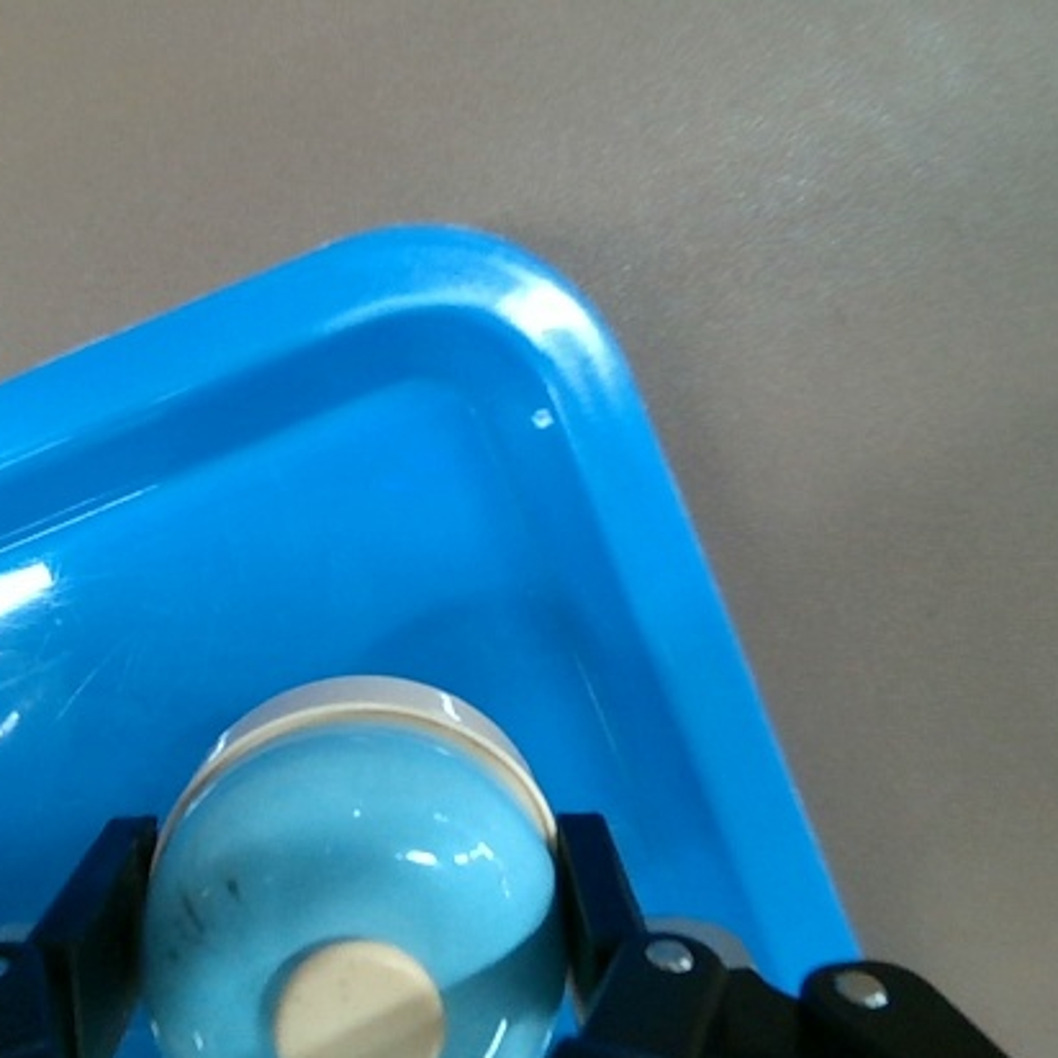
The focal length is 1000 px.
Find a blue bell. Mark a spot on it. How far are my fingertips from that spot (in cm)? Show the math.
Where the fingertips would meet: at (353, 856), depth ~ 16.4 cm
Blue bell: at (355, 864), depth ~ 12.0 cm
Forward = object depth - fingertip depth = 12.0 - 16.4 = -4.4 cm
Right of the fingertips ~ 0.3 cm
Down from the fingertips ~ -1.5 cm
Straight-line distance = sqrt(forward**2 + right**2 + down**2) = sqrt((-4.4)**2 + 0.3**2 + (-1.5)**2) = 4.7 cm
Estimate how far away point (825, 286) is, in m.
0.194
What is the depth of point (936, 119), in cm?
19.2
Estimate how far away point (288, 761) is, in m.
0.131
